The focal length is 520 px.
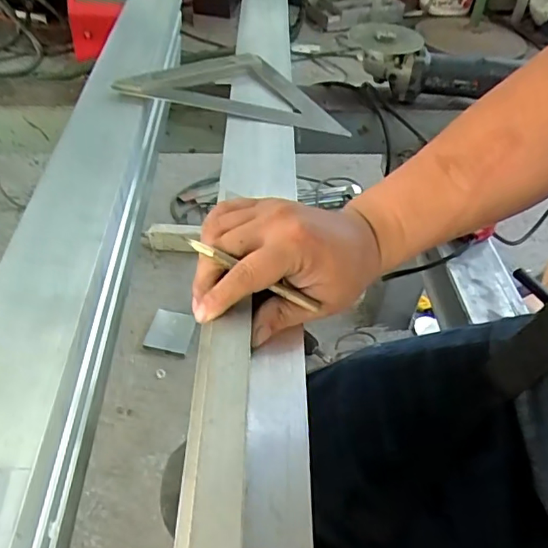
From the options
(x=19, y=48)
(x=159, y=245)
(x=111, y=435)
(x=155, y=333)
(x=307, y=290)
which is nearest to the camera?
(x=307, y=290)

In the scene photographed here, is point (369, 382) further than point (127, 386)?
No

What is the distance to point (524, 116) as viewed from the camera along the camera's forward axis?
34.6 cm

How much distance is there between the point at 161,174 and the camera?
1.33m

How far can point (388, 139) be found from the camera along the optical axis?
2.727 feet

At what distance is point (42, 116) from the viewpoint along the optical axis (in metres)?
0.75

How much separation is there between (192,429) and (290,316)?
0.09 metres

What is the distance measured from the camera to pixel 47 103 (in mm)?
756

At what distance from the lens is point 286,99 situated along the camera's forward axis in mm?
569

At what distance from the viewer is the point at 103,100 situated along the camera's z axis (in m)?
0.55

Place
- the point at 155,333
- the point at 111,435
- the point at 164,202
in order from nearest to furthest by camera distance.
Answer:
the point at 111,435
the point at 155,333
the point at 164,202

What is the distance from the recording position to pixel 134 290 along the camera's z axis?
105.8 cm

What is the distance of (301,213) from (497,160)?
0.457 feet

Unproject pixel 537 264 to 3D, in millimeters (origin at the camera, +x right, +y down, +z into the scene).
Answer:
(631, -23, 1251)

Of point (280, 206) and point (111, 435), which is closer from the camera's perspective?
point (280, 206)

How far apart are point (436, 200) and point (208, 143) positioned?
503 mm

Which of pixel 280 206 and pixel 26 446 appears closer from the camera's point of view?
pixel 26 446

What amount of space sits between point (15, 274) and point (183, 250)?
31.13 inches

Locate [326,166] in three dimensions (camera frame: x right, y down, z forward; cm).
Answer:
(13.8, -28.5, 138.0)

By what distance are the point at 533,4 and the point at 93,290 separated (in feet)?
9.00

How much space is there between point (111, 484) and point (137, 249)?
0.51 m

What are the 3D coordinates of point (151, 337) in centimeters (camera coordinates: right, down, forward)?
(-23.2, 11.9, 98.8)

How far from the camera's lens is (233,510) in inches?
9.77
